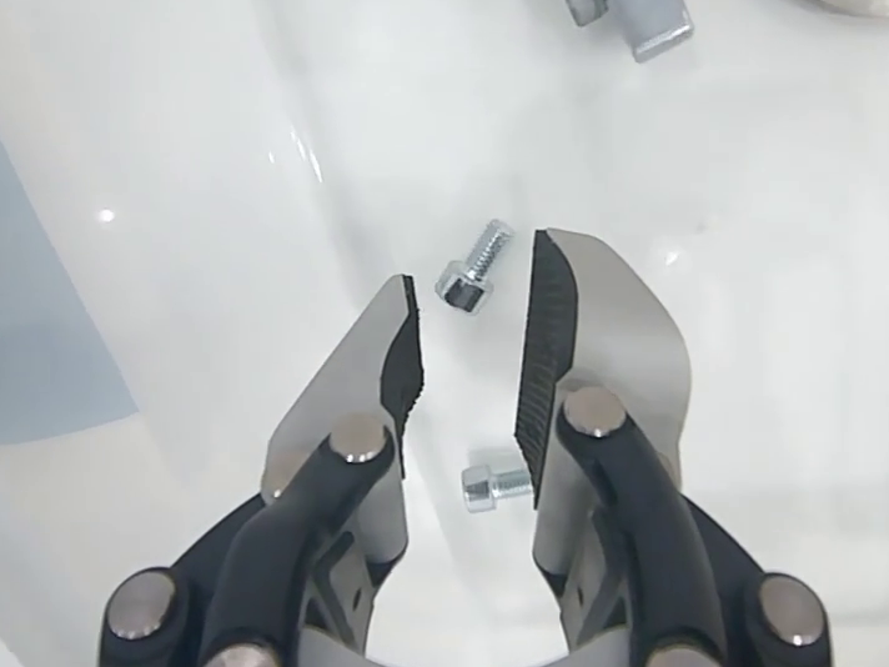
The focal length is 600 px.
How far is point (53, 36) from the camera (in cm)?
14.8
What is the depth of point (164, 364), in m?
0.186
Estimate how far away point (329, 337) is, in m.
0.172
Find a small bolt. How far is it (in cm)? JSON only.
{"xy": [462, 286], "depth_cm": 15.1}
